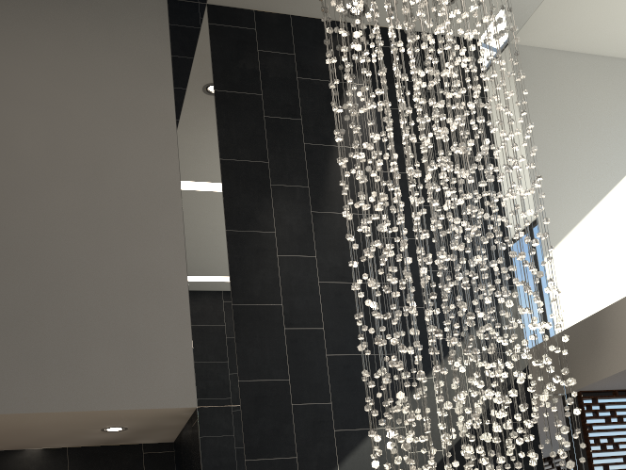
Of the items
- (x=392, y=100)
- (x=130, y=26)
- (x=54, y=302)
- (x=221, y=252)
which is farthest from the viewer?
(x=392, y=100)

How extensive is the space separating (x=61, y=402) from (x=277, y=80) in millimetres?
2985

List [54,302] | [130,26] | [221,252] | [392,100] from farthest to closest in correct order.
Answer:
[392,100] > [130,26] > [221,252] > [54,302]

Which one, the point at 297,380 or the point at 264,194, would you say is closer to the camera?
the point at 297,380

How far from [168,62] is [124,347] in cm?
221

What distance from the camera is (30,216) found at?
5.65m

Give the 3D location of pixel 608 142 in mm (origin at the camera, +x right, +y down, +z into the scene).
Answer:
(2618, -796, 7435)

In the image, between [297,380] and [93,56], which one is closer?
[297,380]

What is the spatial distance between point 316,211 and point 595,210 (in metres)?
2.52

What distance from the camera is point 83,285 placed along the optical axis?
219 inches

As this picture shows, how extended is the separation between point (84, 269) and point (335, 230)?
1.86m

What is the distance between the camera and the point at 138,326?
5538 millimetres

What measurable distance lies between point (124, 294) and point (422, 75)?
8.23ft

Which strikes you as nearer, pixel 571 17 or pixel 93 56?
pixel 93 56

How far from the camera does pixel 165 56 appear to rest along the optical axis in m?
6.45

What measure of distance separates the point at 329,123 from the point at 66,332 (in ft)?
8.58

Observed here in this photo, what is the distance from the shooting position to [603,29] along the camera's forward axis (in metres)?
7.48

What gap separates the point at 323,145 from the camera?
21.5 ft

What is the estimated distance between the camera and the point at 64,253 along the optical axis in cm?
561

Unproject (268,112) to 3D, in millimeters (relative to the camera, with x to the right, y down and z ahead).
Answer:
(-329, -893, 6525)

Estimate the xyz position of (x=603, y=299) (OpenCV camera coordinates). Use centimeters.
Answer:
(243, 53, 675)

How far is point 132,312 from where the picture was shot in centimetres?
557

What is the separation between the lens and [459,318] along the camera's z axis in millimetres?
6280
